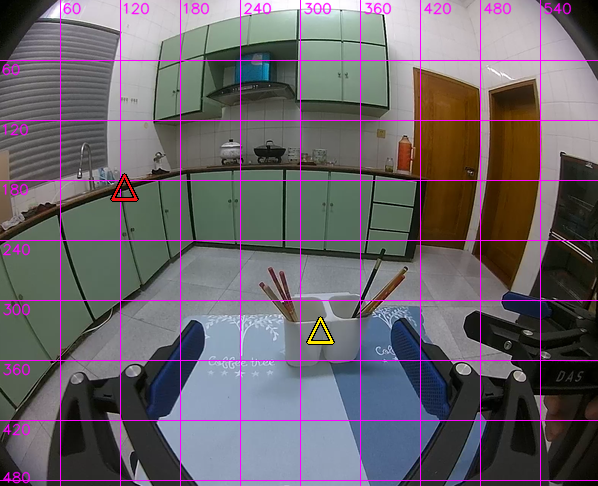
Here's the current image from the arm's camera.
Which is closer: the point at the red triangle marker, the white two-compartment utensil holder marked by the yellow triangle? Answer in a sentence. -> Between the point at the red triangle marker and the white two-compartment utensil holder marked by the yellow triangle, the one closer to the camera is the white two-compartment utensil holder marked by the yellow triangle.
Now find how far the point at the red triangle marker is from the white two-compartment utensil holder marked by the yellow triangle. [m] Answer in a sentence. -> The Euclidean distance from the white two-compartment utensil holder marked by the yellow triangle to the point at the red triangle marker measures 1.51 meters.
